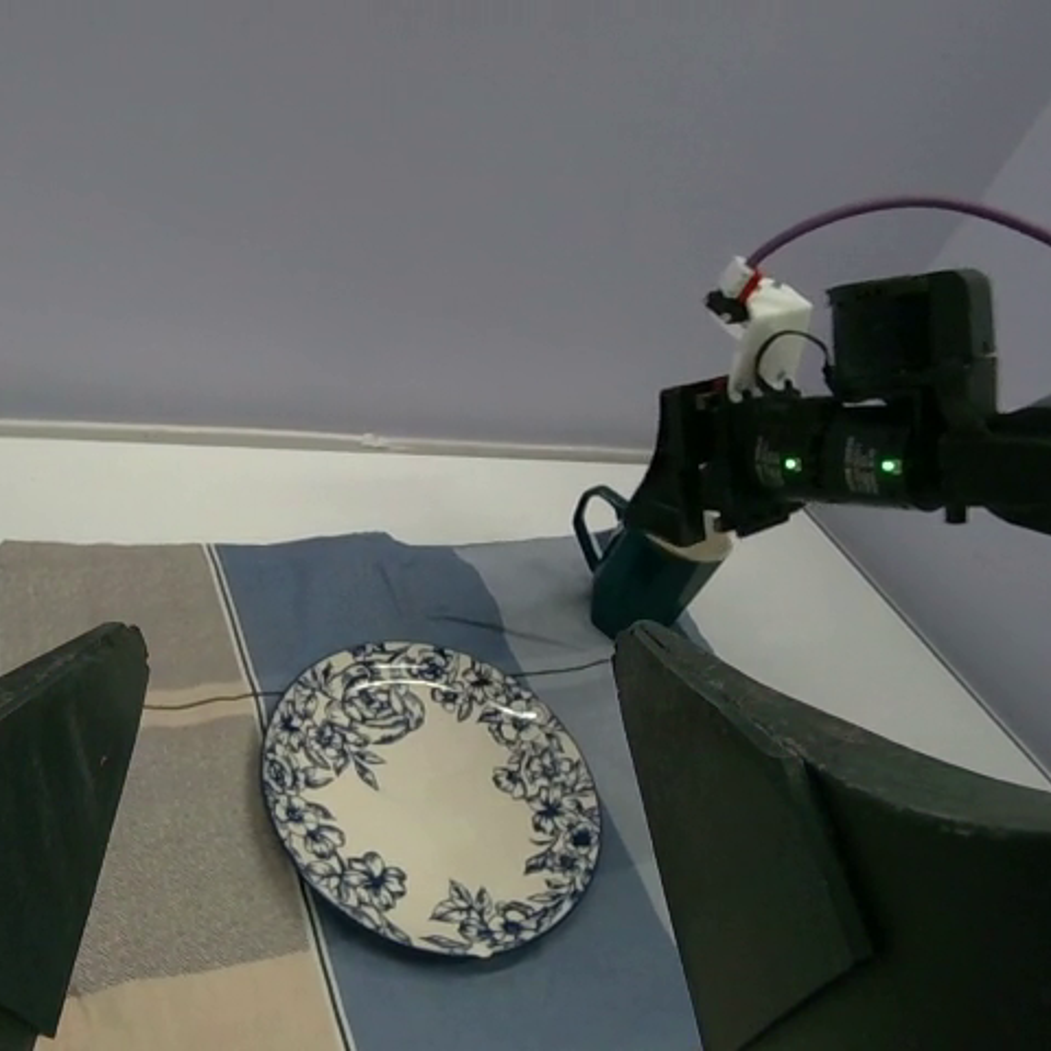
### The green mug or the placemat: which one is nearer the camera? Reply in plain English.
Going with the placemat.

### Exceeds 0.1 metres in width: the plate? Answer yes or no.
Yes.

